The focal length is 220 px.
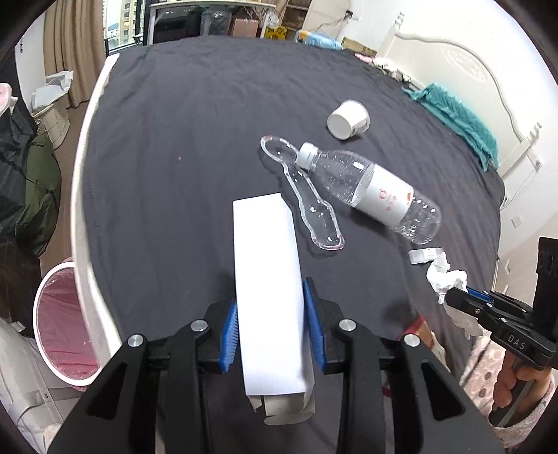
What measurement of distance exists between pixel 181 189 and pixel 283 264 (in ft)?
0.520

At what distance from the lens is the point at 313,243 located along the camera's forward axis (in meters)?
0.219

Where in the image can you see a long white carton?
[268, 279]

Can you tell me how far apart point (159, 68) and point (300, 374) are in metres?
0.653

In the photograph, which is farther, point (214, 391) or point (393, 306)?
point (393, 306)

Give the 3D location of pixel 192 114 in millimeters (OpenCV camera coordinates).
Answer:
(-133, -190, 283)

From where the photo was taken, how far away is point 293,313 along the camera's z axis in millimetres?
93

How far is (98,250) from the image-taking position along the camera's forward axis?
13.2 centimetres

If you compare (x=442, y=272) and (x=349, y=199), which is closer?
(x=442, y=272)

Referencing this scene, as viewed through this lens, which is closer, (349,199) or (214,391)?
(214,391)

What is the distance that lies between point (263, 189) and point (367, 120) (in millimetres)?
260

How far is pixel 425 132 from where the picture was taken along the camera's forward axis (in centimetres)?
59.3

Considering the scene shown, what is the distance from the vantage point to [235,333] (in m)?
0.089

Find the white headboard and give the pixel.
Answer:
(481, 70)

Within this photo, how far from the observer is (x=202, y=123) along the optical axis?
0.908 ft

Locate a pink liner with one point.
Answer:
[62,325]

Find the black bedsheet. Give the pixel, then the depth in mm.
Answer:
(195, 139), 253 mm

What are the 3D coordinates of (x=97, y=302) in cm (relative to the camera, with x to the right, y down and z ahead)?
(-13.2, 5.0, 11.2)

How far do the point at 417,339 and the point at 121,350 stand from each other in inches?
4.31

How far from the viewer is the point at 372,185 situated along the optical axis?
0.223 meters

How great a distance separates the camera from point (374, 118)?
1.528ft

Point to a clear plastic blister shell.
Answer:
(303, 199)

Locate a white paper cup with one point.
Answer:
[349,119]
